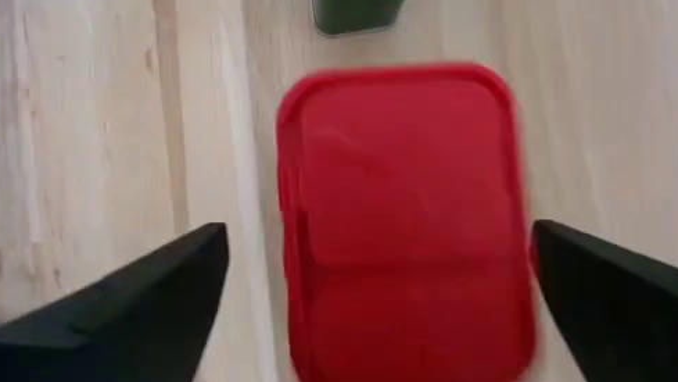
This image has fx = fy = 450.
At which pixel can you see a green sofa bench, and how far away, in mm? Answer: not in view
